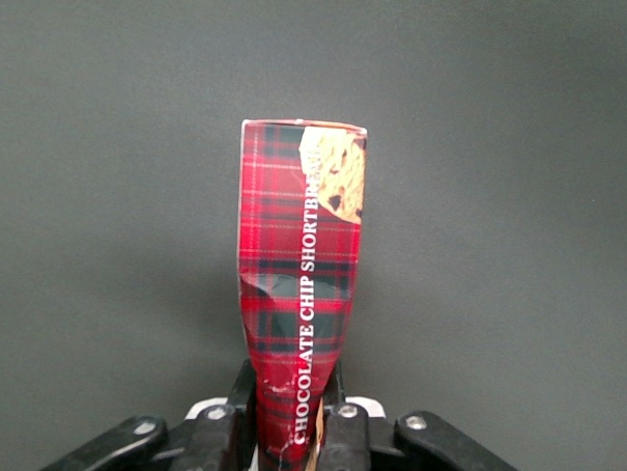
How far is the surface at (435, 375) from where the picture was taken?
0.214 m
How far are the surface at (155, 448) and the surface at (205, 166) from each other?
0.138 m
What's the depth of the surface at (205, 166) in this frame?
0.207 m
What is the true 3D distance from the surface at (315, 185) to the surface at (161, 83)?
0.133 m
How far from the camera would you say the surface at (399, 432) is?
0.105 m
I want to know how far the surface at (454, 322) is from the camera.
0.214 m
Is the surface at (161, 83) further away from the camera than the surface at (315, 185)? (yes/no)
yes
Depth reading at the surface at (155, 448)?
0.105 m
